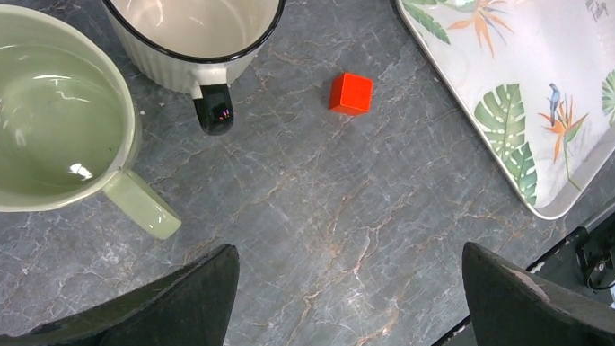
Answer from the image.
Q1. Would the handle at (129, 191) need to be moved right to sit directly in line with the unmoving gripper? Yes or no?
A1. Yes.

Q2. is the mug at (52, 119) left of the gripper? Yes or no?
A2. Yes.

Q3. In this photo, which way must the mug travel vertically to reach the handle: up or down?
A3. Down.

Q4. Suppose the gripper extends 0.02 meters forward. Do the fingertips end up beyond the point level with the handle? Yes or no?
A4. No.

